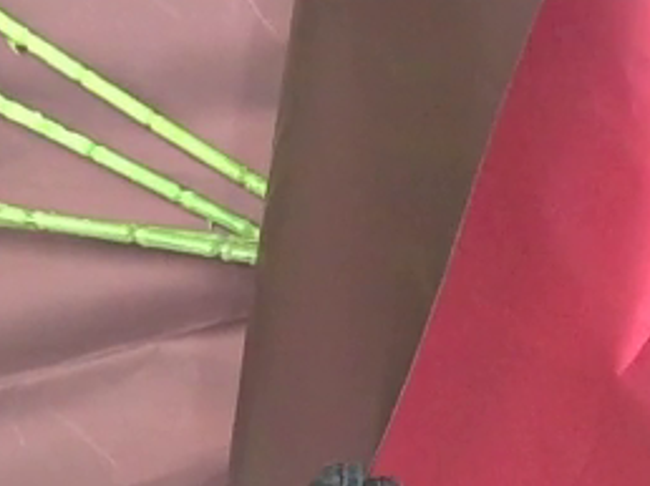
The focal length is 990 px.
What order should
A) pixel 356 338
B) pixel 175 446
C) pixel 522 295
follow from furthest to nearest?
pixel 175 446, pixel 522 295, pixel 356 338

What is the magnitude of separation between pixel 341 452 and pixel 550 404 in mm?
126

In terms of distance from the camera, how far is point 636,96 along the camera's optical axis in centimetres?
26.8

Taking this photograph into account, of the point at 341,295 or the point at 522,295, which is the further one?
the point at 522,295

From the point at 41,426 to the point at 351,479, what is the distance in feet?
0.586

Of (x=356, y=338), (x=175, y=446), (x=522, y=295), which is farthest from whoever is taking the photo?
(x=175, y=446)

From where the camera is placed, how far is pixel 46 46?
28.4 centimetres

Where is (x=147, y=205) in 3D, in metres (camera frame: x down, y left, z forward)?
(-0.010, 0.050, 0.286)

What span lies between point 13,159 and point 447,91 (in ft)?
0.574

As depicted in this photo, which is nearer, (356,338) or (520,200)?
(356,338)

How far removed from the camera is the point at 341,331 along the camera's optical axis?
159mm

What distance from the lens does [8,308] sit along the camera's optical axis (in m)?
0.291

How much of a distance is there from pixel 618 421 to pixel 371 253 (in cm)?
14.3

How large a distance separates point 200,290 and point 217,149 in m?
0.040

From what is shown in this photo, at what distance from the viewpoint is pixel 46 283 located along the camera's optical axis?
0.952 ft

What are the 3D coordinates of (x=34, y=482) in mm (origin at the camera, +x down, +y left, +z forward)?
(71, 86, 291)

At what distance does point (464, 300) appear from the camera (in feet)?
0.857

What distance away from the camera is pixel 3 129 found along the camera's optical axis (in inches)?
11.35

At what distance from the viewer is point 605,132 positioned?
0.877 ft

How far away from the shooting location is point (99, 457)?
11.37 inches

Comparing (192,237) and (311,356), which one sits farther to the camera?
(192,237)

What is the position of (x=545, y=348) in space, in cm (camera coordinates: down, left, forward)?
(2.9, -6.0, 26.6)
